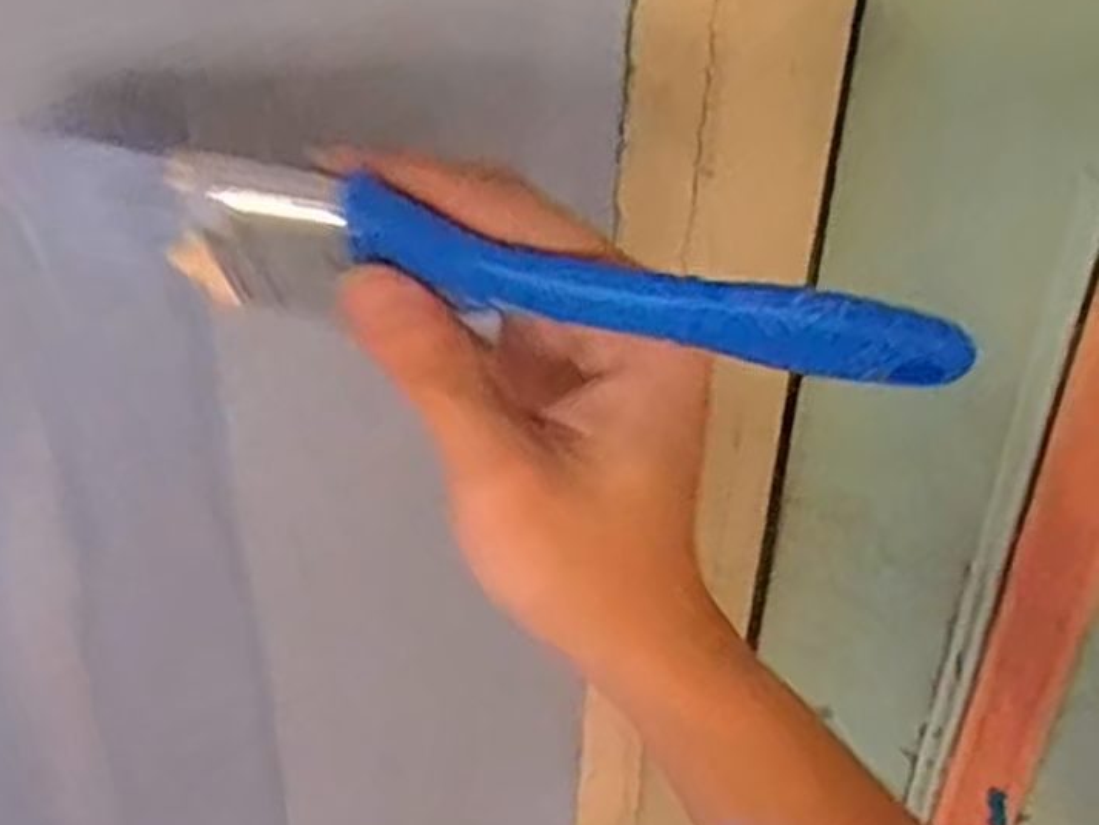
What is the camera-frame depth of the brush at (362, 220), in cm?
24.4
